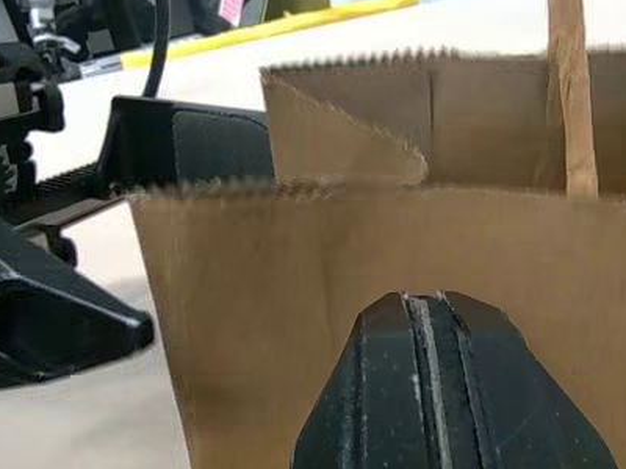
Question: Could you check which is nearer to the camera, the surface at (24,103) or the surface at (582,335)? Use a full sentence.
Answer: Of the surface at (24,103) and the surface at (582,335), the shallower in depth is the surface at (582,335).

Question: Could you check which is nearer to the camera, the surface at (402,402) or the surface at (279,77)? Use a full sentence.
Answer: Of the surface at (402,402) and the surface at (279,77), the shallower in depth is the surface at (402,402).

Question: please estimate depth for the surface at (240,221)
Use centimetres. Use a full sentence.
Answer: Looking through the camera, the surface at (240,221) is about 9.4 cm away.

